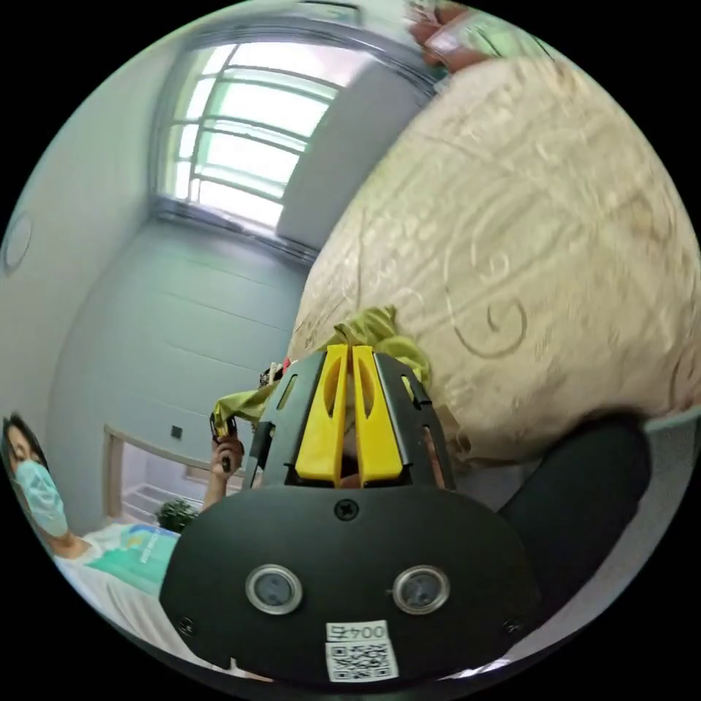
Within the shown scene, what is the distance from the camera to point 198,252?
6.718ft

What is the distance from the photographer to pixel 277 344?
92.40 inches

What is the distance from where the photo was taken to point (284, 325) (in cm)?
247.5

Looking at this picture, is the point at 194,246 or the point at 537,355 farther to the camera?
the point at 194,246

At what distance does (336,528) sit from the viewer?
41mm

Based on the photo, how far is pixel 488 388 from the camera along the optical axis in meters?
0.223

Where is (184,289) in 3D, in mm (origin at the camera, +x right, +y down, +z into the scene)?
(-2010, -791, 1857)

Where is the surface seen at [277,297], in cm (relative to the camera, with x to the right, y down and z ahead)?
(-100.5, -77.8, 253.6)

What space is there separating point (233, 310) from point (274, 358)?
778mm

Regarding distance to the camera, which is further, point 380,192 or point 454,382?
point 380,192

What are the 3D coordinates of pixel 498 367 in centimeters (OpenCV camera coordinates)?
(18.1, 1.4, 21.7)

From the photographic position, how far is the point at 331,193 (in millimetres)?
1831

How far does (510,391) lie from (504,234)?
9.96 inches

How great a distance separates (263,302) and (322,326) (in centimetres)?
178.0

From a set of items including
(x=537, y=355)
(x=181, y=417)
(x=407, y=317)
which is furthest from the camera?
(x=181, y=417)

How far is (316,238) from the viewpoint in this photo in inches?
98.90

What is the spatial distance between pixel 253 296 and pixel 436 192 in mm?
2447

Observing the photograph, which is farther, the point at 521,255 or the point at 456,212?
the point at 456,212

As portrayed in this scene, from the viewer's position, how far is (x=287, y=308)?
2.571m

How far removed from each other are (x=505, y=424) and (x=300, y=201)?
9.033 ft

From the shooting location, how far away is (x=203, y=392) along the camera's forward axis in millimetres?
1735

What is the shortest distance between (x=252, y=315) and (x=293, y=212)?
140.8cm

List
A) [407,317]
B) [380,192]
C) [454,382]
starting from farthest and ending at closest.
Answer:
[380,192], [407,317], [454,382]
